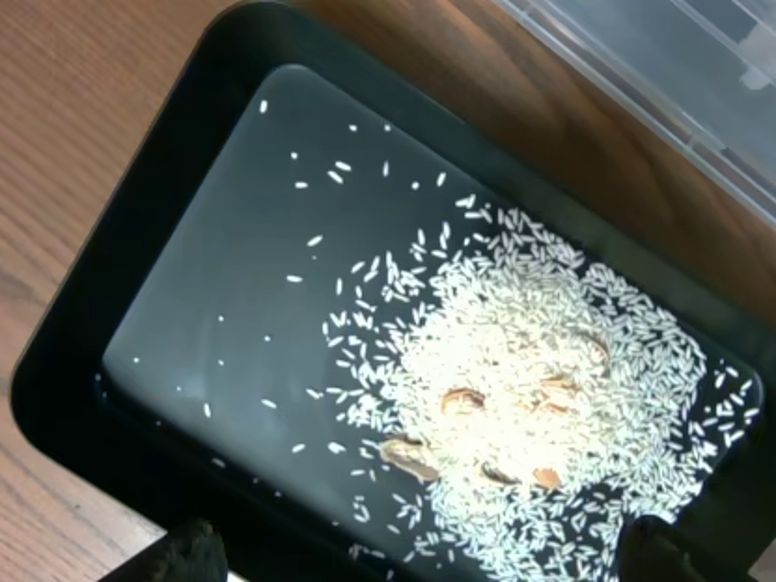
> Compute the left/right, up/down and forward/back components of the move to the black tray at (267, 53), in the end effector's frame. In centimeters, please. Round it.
6 to the left, then 7 up, then 19 forward
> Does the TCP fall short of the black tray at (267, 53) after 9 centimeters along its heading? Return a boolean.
True
